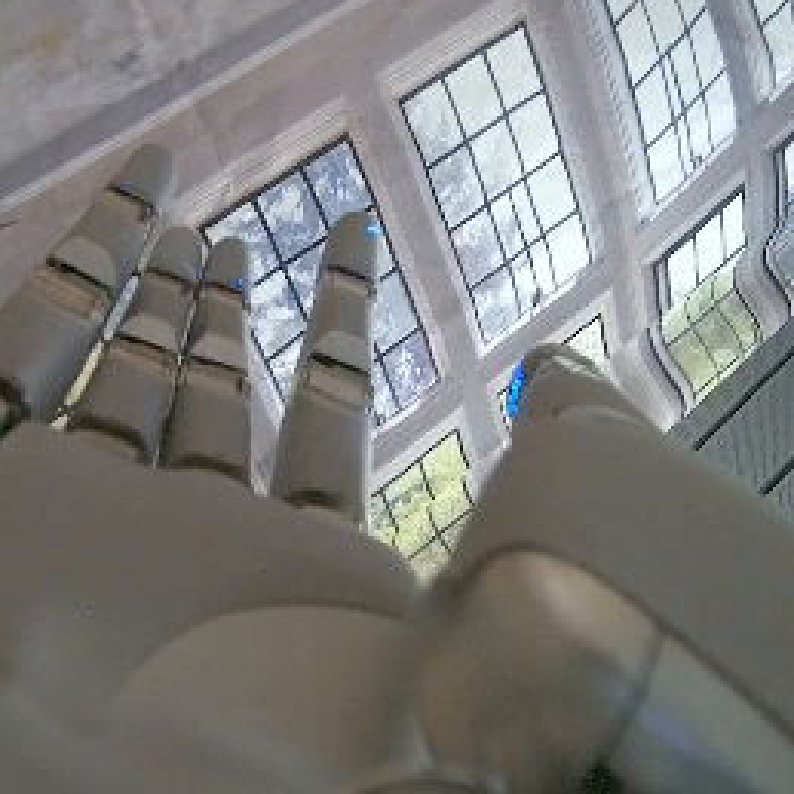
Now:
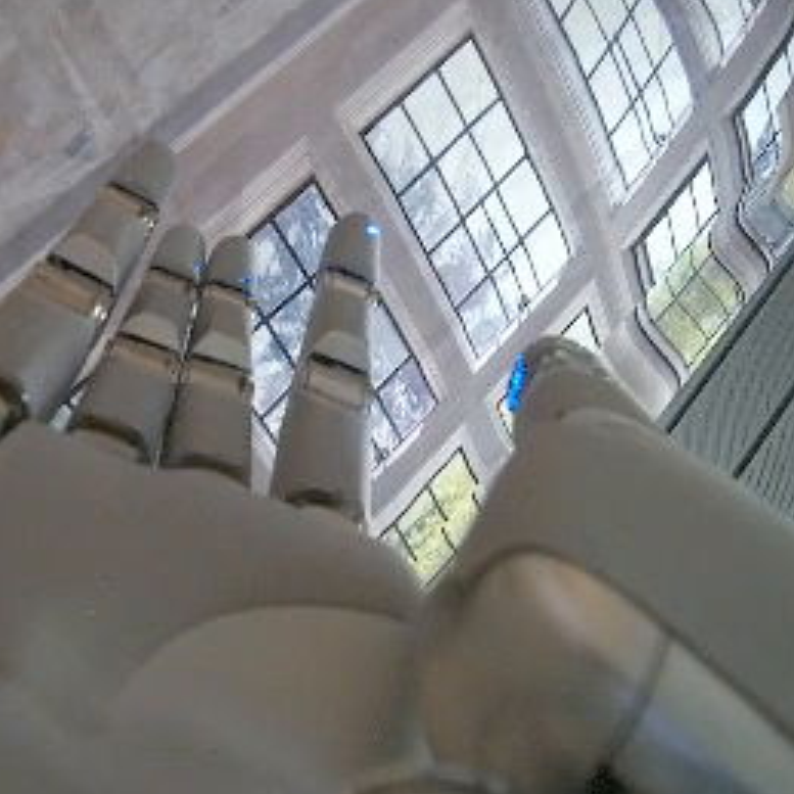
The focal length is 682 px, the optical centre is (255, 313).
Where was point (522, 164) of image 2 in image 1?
[555, 159]
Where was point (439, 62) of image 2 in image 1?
[487, 44]
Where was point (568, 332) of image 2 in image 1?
[577, 338]
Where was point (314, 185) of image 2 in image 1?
[346, 142]
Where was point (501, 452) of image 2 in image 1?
[496, 443]
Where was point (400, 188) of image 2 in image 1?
[430, 160]
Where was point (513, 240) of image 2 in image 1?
[535, 233]
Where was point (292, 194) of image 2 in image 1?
[324, 148]
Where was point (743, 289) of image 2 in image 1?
[761, 329]
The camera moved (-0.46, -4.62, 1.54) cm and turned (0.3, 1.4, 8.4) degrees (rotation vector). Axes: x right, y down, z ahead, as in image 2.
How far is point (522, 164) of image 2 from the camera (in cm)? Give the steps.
Match in image 1: (555, 159)
Lens distortion: small, but non-square pixels can throw off triangulation
Depth by eye ≈ 73.4 cm
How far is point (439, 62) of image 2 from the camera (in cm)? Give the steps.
Match in image 1: (487, 44)
Lens distortion: small, but non-square pixels can throw off triangulation
Depth by eye ≈ 67.8 cm
